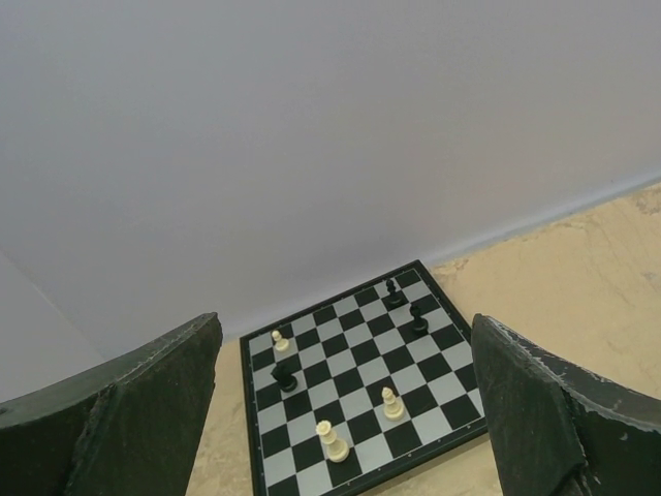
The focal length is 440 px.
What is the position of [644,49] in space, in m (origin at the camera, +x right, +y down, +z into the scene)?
(0.464, -0.294, 0.613)

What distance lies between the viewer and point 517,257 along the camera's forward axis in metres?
0.673

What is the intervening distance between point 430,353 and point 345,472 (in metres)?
0.177

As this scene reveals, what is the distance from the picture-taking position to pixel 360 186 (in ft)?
2.204

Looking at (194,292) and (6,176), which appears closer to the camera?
(6,176)

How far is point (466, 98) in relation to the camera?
0.621 metres

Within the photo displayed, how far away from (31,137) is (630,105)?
0.851 meters

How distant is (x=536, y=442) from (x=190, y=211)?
2.056 feet

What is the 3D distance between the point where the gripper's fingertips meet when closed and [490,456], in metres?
0.395

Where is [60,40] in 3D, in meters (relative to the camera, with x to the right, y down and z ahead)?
(-0.306, -0.235, 0.530)

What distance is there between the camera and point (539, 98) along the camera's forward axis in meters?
0.634

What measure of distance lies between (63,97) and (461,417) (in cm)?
59.9

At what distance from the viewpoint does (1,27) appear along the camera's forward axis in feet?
1.702

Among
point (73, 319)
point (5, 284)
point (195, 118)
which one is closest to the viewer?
point (195, 118)

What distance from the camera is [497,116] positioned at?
2.099 ft

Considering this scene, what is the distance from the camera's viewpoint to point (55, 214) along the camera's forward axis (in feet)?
2.091

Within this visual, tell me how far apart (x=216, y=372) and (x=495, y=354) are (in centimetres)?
64.6

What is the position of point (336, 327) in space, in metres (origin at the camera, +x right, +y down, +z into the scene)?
(0.010, 0.117, 0.661)

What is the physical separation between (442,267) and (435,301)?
3.99 inches

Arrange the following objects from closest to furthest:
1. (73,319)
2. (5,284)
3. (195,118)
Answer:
(195,118)
(5,284)
(73,319)

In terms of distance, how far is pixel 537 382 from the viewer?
3.45 inches

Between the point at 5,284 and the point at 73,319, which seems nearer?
the point at 5,284

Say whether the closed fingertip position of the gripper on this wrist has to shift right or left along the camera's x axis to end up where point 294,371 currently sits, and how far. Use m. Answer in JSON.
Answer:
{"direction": "left", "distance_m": 0.053}

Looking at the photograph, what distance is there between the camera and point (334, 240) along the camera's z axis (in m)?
0.715

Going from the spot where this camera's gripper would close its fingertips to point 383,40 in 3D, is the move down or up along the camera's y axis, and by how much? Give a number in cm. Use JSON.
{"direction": "up", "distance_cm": 29.2}

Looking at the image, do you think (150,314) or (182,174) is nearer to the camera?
(182,174)

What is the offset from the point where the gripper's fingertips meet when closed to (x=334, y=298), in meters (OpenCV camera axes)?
(0.002, 0.055, 0.569)
